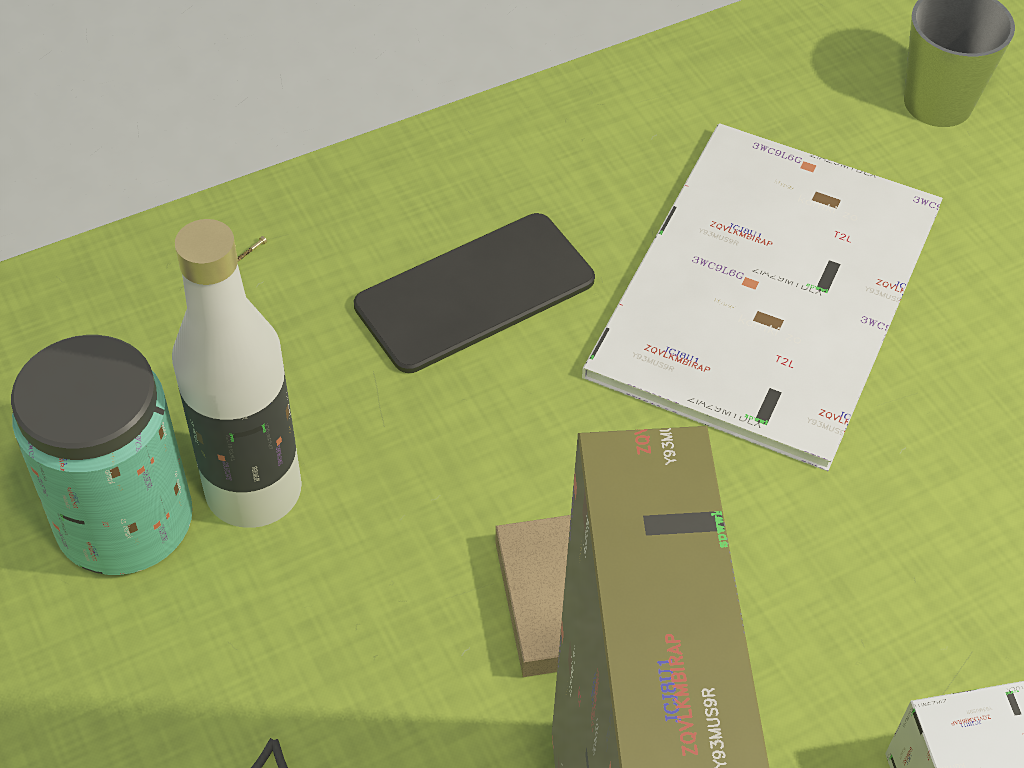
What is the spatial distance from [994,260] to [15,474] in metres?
0.671

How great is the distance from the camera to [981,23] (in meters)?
1.213

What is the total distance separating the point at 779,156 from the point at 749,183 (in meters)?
0.036

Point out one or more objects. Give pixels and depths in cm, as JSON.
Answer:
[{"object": "cup", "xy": [946, 73], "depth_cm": 118.2}, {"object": "bottle", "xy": [232, 385], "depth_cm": 90.4}]

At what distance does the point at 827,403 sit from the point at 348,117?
1470 millimetres

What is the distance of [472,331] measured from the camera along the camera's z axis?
1.100 meters

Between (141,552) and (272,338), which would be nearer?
(272,338)

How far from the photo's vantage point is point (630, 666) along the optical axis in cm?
63.4

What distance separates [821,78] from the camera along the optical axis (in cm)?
126.1

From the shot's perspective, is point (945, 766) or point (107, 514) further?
point (107, 514)

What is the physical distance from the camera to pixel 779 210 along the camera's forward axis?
45.85 inches

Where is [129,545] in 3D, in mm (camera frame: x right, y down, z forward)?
(-222, 94, 967)

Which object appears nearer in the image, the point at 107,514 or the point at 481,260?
the point at 107,514

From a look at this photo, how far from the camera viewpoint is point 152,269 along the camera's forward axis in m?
1.138

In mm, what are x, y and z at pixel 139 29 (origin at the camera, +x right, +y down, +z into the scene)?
(-563, -536, 2514)

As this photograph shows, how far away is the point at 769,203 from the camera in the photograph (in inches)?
46.00

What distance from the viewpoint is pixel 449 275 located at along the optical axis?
112.9cm

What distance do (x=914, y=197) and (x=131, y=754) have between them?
2.131 ft
